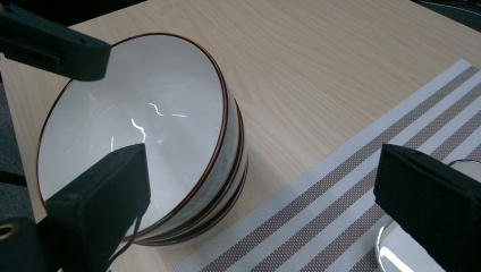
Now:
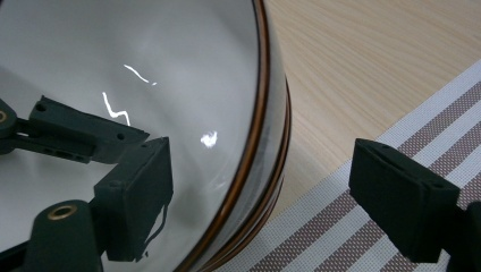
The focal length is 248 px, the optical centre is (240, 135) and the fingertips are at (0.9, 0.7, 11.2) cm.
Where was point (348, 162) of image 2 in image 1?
[305, 174]
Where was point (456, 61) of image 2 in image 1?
[393, 96]
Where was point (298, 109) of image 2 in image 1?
[270, 133]
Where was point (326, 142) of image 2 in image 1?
[289, 158]
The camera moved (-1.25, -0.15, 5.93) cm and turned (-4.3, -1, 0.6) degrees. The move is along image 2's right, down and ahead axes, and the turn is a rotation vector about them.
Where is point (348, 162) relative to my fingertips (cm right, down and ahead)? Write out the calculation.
In image 1: (305, 174)
Lens distortion: small
With the camera's turn undone = (305, 174) rotated by (4.3, 1, -0.6) degrees = (309, 155)
Shift in x = 309 - 348 = -39 px
Pixels from centre = 309 - 240 = 69 px
Depth = (focal length · move right - pixels from centre · move ahead) / shift = (248 · (-1.25) - 69 · 5.93) / (-39) = (-310 - 409.17) / (-39) = -719.17 / (-39) = 18.4 cm
Right of the camera = (x - centre x) · depth / focal length = (348 - 240) · 18.4 / 248 = 8.0 cm
Down from the camera = (y - centre y) · depth / focal length = (162 - 135) · 18.4 / 248 = 2.0 cm
Offset = (right, down, depth) - fingertips = (8.0, 2.0, 18.4) - (0.9, 0.7, 11.2) = (7.1, 1.3, 7.2) cm
Between the fingers? no
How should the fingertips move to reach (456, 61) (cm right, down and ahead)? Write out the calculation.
In image 1: (393, 96)
Lens distortion: small
With the camera's turn undone = (393, 96) rotated by (4.3, 1, -0.6) degrees = (401, 74)
Shift in x = 401 - 456 = -55 px
Pixels from centre = 401 - 240 = 161 px
Depth = (focal length · move right - pixels from centre · move ahead) / shift = (248 · (-1.25) - 161 · 5.93) / (-55) = (-310 - 954.73) / (-55) = -1264.73 / (-55) = 23.0 cm
Right of the camera ≈ 20.3 cm
Down from the camera ≈ -6.9 cm
Offset = (right, down, depth) - fingertips = (20.3, -6.9, 23.0) - (0.9, 0.7, 11.2) = (19.4, -7.6, 11.8) cm
Between the fingers? no
